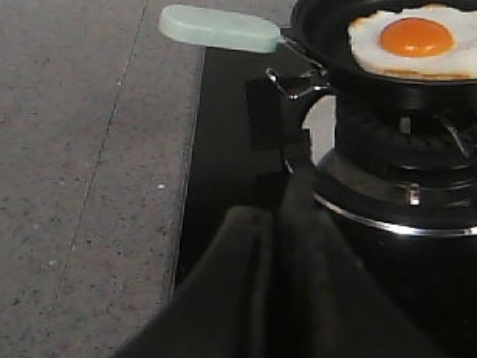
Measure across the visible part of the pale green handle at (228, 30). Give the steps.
Physical size ≈ 6.4 cm
Opposite edges: (159, 20), (280, 38)
Size in the image = √((280 - 159)² + (38 - 20)²) = 122 px
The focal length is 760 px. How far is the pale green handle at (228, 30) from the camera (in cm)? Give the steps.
Distance from the camera = focal length · physical size / size in the image = 760 · 6.4 / 122 = 39.9 cm
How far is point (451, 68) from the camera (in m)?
0.416
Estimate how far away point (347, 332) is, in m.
0.080
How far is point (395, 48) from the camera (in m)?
0.439
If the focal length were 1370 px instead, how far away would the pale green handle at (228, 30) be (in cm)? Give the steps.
Distance from the camera = focal length · physical size / size in the image = 1370 · 6.4 / 122 = 71.9 cm
